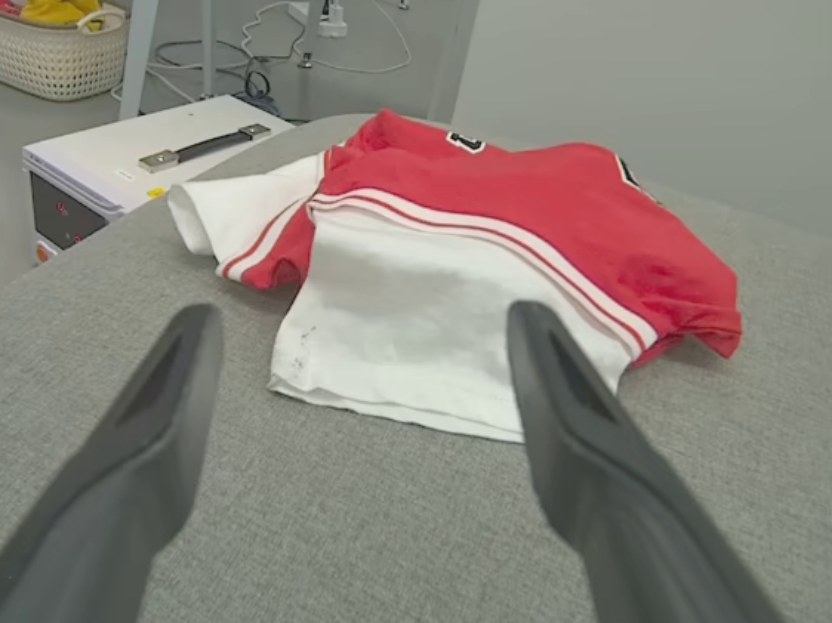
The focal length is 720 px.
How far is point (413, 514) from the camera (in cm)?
24.5
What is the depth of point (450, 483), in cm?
25.6
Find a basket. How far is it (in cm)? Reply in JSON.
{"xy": [49, 59], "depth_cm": 129.7}
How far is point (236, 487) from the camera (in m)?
0.249
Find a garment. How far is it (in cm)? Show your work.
Position in the image: (425, 225)
Endpoints: (181, 232), (741, 323)
Span in pixels = √((741 − 181)² + (323 − 232)²) = 567 px
Actual span ≈ 25.3 cm
Depth = focal length × actual span ÷ span in pixels = 720 × 25.3 ÷ 567 = 32.1 cm
